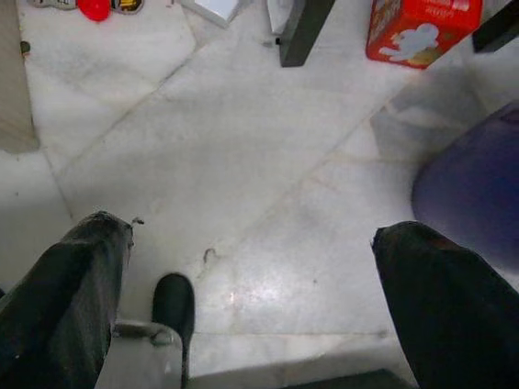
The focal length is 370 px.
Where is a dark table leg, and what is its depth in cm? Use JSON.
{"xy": [303, 32], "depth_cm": 56.5}
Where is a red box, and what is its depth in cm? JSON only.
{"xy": [423, 32], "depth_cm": 57.7}
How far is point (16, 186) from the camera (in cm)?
63.1
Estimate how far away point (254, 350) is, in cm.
63.8
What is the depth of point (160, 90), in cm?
64.3
